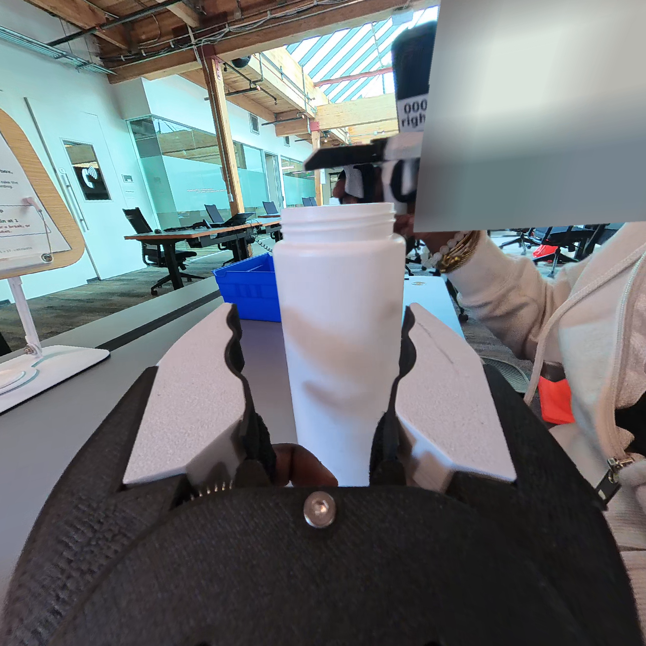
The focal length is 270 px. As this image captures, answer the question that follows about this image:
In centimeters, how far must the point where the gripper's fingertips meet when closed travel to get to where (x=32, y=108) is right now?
576.3

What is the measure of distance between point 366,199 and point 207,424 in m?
0.242

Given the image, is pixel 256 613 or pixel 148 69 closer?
pixel 256 613

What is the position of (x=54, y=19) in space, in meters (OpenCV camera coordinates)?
(-3.545, -4.006, 3.572)

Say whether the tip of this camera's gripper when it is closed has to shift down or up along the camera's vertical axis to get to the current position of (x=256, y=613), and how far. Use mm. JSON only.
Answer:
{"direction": "down", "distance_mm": 51}

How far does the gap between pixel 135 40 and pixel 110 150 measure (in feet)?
5.217

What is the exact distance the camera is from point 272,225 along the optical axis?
3786 mm

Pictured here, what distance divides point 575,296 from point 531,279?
10.9 centimetres

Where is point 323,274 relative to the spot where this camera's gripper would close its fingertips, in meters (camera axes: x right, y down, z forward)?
(0.001, -0.014, -0.014)

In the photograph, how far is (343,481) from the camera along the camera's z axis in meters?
0.178

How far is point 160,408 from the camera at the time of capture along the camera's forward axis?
0.240ft

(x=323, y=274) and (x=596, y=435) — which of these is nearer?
(x=323, y=274)

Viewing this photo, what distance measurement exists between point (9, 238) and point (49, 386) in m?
0.204

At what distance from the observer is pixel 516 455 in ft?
0.202

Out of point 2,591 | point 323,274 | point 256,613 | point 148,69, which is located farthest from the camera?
point 148,69

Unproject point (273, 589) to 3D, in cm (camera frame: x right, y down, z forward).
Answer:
(-0.7, 4.0, 4.1)

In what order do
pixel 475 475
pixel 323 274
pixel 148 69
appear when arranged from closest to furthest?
pixel 475 475, pixel 323 274, pixel 148 69

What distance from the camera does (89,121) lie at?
162.26 inches

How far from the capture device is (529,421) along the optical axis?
6.9 cm

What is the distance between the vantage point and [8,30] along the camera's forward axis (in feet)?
9.839

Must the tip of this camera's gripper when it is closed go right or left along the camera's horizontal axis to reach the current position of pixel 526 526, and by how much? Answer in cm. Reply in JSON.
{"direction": "right", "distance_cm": 3.8}

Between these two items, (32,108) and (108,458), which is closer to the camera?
(108,458)

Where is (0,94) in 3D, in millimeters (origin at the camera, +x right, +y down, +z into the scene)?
(-3848, -2735, 3237)

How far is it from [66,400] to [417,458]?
443mm

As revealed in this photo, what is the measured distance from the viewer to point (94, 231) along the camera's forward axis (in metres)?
4.261

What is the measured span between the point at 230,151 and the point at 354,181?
5075 mm

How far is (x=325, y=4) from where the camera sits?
3240mm
